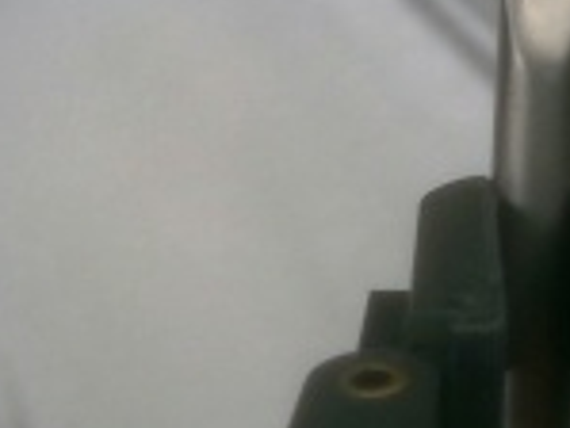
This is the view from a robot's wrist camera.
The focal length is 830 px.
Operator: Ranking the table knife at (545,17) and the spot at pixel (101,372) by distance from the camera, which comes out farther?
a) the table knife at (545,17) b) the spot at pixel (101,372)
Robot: b
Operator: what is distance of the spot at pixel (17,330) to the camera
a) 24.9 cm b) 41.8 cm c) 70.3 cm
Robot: a
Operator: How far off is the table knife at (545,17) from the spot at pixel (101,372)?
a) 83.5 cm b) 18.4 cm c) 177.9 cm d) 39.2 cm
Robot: b
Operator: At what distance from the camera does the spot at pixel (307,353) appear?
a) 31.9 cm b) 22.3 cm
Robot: b
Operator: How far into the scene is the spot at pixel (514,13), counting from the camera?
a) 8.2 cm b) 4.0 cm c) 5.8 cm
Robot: a
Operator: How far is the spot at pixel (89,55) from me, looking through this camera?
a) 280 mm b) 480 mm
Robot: a
